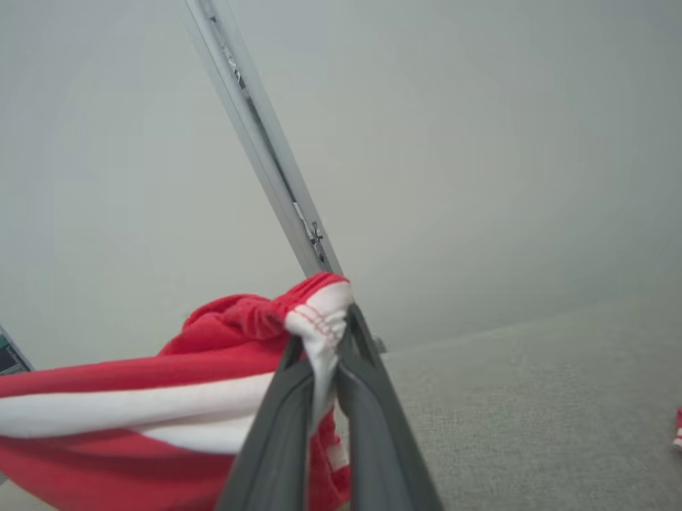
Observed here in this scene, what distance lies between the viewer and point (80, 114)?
2.228ft

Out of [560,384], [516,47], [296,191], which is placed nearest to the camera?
[560,384]

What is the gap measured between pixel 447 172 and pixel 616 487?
475 millimetres

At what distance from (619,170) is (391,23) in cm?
39.9

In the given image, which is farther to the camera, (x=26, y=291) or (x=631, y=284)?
(x=26, y=291)

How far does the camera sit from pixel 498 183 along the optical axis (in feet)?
1.878

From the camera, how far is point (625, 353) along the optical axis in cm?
29.8

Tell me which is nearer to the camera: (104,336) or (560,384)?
(560,384)

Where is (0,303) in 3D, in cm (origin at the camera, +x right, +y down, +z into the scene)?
(-93.5, 12.9, 88.9)

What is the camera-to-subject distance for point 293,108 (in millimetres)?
608

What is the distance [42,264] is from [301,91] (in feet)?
2.483

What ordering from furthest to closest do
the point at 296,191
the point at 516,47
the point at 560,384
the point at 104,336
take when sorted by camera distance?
the point at 104,336 → the point at 296,191 → the point at 516,47 → the point at 560,384

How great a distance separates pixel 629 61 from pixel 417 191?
1.064ft

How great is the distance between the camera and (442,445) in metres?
0.267

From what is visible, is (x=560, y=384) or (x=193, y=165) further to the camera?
(x=193, y=165)

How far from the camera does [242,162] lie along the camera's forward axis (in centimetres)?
64.4

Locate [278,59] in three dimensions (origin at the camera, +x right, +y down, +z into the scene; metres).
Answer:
(-0.104, -0.319, 0.587)

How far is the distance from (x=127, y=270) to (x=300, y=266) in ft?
1.345

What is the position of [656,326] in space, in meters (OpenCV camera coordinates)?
(0.284, 0.064, 0.315)

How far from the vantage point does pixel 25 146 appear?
0.727 metres

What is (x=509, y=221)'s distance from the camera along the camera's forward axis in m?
0.585

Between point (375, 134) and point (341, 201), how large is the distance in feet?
0.404

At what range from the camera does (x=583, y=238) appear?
568 millimetres
